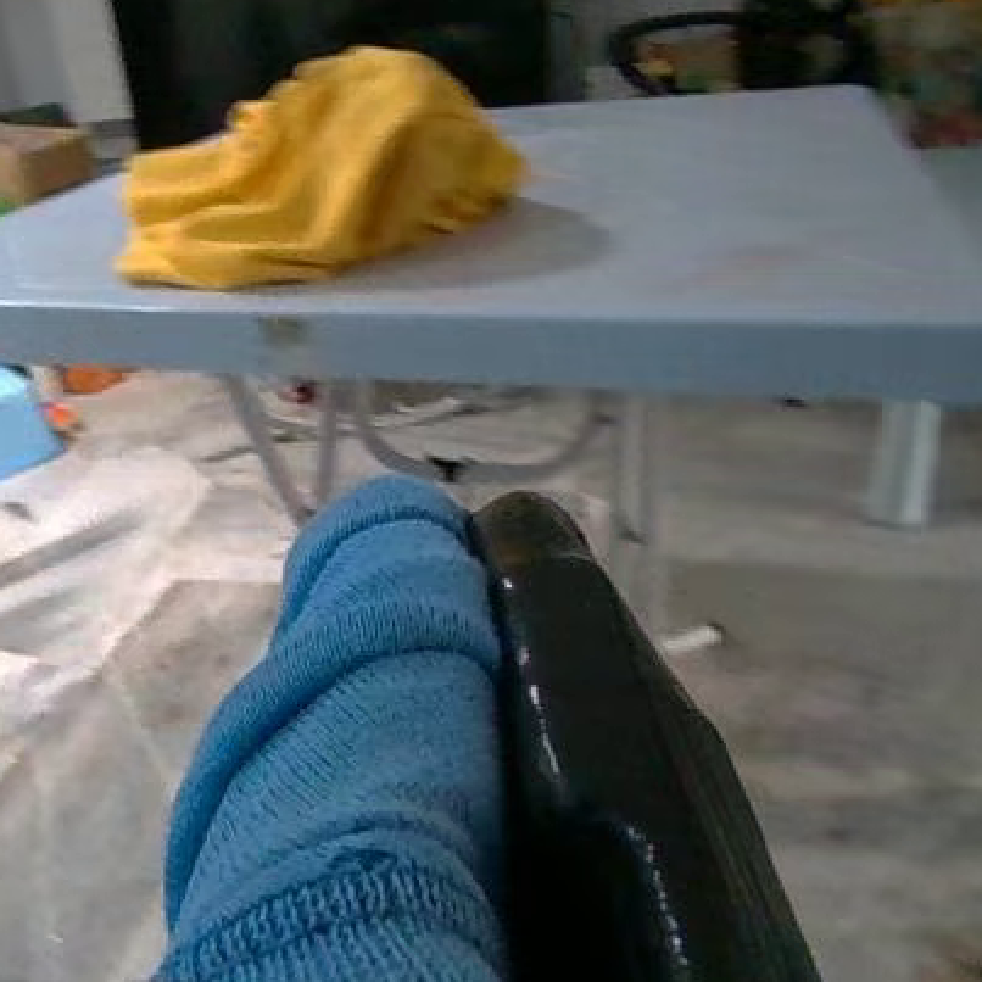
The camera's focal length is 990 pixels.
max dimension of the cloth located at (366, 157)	233 millimeters
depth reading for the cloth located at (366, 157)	565 millimeters
